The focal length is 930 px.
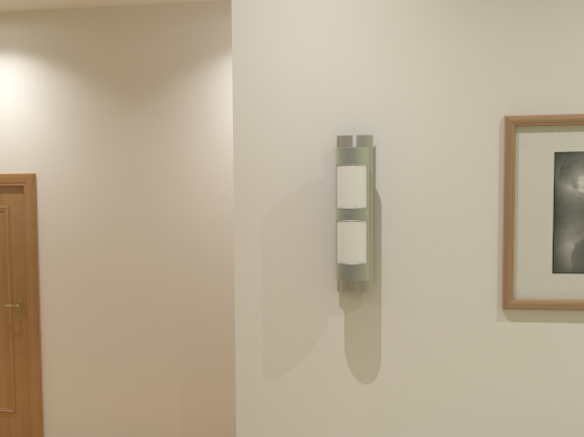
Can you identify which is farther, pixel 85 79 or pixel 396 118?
pixel 85 79

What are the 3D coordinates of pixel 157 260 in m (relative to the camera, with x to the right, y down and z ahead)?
(-1.02, 0.32, 6.99)

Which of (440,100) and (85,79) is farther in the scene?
(85,79)

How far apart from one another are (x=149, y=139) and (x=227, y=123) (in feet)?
1.99

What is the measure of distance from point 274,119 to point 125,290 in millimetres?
3822

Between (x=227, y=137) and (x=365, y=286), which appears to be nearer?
(x=365, y=286)

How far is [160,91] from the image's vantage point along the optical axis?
22.8ft

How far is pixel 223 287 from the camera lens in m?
6.90

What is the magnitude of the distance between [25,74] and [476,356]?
16.1 ft

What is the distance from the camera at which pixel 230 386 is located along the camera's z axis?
272 inches

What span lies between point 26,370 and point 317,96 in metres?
4.62

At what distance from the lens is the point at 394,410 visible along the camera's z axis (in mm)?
3461

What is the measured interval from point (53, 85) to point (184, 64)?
3.43ft

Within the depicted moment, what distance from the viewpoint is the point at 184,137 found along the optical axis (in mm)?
6932

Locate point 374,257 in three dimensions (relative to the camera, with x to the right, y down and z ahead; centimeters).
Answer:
(31, 15, 347)

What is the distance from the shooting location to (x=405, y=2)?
3431mm

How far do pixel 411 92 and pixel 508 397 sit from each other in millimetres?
1179

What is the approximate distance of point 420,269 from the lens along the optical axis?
3.43 m

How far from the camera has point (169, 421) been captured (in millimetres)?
6991

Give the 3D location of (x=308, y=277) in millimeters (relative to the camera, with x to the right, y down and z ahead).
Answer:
(64, 227, 3515)

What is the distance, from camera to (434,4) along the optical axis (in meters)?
3.41
